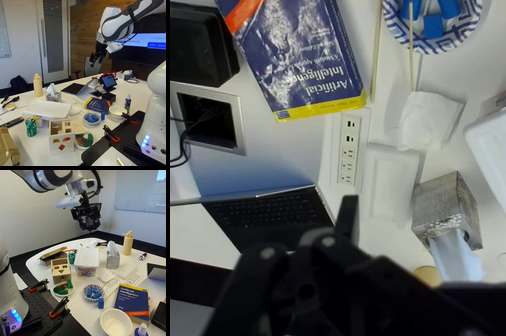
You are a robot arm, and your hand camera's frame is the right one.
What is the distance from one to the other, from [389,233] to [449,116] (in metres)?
0.41

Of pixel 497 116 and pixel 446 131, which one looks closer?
pixel 497 116

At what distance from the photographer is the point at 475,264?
0.66 meters

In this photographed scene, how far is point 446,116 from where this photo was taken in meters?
0.64

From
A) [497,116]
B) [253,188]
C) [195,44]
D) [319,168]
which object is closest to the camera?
[497,116]

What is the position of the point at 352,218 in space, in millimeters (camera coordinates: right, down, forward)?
(6, 20, 134)

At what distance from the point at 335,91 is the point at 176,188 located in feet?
2.30

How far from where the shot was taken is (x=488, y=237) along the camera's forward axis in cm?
84.0

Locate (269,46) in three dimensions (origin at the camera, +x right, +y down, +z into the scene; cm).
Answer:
(-11.7, -21.1, 62.0)

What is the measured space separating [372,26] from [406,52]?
0.08 meters

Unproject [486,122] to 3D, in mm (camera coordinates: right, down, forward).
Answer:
(236, -73, 521)

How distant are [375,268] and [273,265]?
0.03 metres

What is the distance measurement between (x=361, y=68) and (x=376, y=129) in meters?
0.14

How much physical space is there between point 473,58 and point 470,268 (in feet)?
1.29

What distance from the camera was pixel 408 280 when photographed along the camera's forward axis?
0.09m

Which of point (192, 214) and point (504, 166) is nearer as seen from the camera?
point (504, 166)

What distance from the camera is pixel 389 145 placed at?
2.460 feet

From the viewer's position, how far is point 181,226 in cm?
125.1

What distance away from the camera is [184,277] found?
3108mm

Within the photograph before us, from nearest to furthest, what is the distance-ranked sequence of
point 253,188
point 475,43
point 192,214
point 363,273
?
1. point 363,273
2. point 475,43
3. point 253,188
4. point 192,214

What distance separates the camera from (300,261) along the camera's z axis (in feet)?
0.38

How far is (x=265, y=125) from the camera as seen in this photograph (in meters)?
0.83

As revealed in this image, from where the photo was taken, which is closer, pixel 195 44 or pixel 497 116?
pixel 497 116
